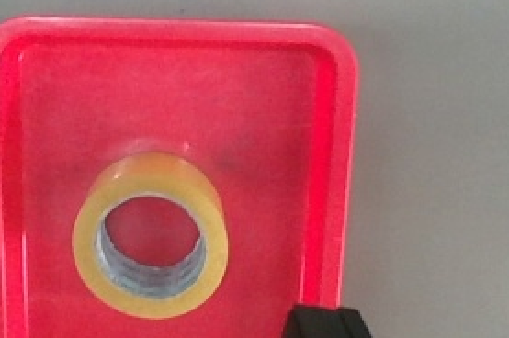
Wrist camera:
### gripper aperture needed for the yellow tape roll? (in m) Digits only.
0.109

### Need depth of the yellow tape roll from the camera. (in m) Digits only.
0.521

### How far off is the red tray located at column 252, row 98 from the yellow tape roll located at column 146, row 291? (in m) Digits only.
0.162

